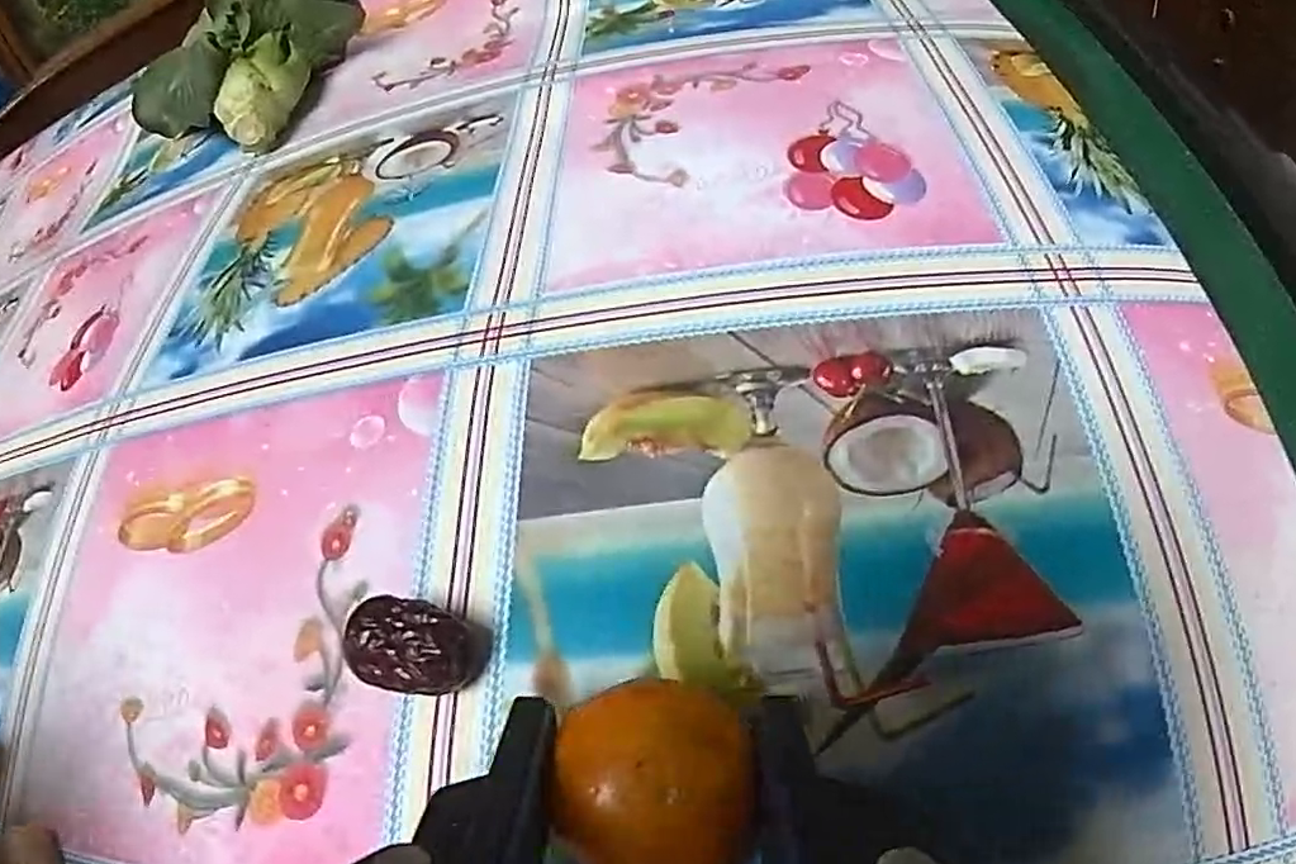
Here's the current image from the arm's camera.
Could you figure out which of the small orange located at (653,788) and the dark red date located at (409,646) is farther away? Answer in a sentence.
Answer: Between the dark red date located at (409,646) and the small orange located at (653,788), the one that lies farther from the camera is the dark red date.
Need the dark red date located at (409,646)'s length. No need to be exact. Answer in a sentence.
Answer: In the real world, the longest dimension of the dark red date located at (409,646) is about 30 mm.
